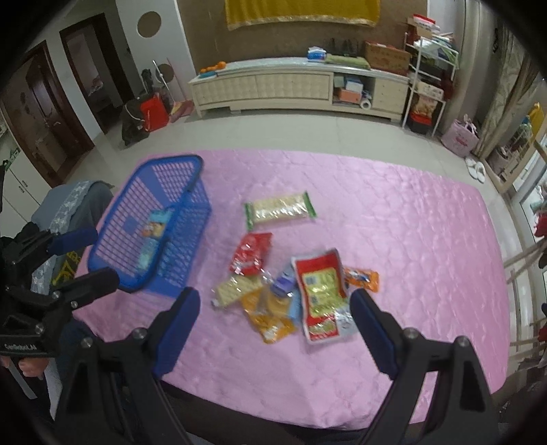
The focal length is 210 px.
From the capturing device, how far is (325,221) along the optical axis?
15.05 inches

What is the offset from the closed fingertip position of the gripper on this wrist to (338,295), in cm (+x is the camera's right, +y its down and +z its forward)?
(9.3, 5.7, 16.1)

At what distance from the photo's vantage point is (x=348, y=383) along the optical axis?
0.23m

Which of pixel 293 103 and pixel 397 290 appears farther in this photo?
pixel 293 103

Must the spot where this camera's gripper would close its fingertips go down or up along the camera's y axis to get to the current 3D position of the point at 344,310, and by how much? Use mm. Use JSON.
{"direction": "down", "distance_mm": 77}

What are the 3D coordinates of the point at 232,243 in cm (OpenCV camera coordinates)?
(-7.6, 2.0, 37.6)

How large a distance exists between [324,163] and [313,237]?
7.92 inches

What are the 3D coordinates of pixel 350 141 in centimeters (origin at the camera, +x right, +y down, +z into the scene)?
(48.0, -57.8, 117.8)

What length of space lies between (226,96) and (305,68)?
25.39 inches

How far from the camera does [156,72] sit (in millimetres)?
1323

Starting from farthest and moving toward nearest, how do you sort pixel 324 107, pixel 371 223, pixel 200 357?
pixel 324 107, pixel 371 223, pixel 200 357

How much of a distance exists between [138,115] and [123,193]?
1.69 metres

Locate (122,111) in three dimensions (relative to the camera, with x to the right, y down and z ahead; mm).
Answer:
(-1363, -1092, 1268)

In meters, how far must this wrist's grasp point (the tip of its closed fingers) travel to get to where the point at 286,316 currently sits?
0.17

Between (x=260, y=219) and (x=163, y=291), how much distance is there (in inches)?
8.41

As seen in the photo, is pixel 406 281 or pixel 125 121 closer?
pixel 406 281

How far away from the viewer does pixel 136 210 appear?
1.201 ft

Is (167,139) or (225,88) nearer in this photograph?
(225,88)

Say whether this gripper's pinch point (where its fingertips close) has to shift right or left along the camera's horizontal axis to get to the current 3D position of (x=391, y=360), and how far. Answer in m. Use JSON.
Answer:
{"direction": "right", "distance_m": 0.043}

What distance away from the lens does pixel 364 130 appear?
1234 millimetres

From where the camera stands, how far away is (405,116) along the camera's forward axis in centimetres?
115.5

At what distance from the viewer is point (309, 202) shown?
0.39 meters

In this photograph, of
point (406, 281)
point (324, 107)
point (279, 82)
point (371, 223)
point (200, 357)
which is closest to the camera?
point (200, 357)

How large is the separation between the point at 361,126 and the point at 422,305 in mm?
1370

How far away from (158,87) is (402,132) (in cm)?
218.0

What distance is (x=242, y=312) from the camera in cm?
31.0

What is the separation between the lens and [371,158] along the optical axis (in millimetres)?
1086
